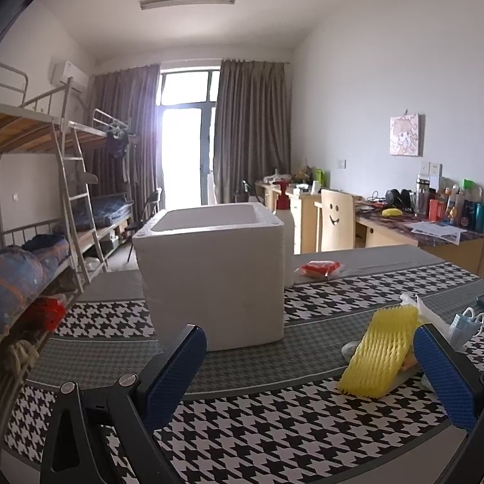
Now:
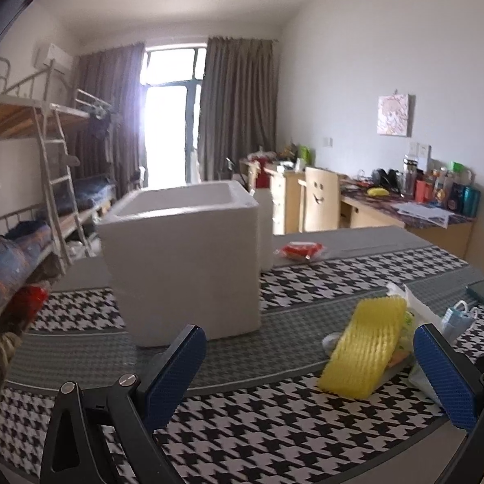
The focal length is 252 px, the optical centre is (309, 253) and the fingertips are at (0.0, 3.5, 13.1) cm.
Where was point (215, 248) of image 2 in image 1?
[244, 263]
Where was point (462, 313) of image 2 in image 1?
[469, 318]
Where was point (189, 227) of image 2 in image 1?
[218, 244]
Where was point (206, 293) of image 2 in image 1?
[235, 304]
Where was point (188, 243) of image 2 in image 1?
[220, 258]
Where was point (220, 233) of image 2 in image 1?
[248, 250]
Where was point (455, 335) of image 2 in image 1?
[463, 340]
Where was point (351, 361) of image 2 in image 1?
[368, 364]
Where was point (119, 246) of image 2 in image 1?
[153, 259]
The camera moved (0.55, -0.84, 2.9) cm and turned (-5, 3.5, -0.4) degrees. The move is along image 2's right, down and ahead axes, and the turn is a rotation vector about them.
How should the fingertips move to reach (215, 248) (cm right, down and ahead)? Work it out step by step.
Match in image 1: (244, 263)
Lens distortion: too large to triangulate
Estimated depth ≈ 23.7 cm
Right of the camera ≈ -9.2 cm
Down from the camera ≈ -0.5 cm
From the fingertips = (right, down, depth) - fingertips = (-9.2, -0.5, 23.7) - (0.0, 3.5, 13.1) = (-9.2, -4.0, 10.6) cm
Between the fingers? no
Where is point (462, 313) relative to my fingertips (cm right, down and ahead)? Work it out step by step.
Match in image 1: (469, 318)
Lens distortion: too large to triangulate
Estimated depth ≈ 22.3 cm
Right of the camera ≈ 16.1 cm
Down from the camera ≈ 6.3 cm
From the fingertips = (right, down, depth) - fingertips = (16.1, 6.3, 22.3) - (0.0, 3.5, 13.1) = (16.1, 2.8, 9.2) cm
Between the fingers? no
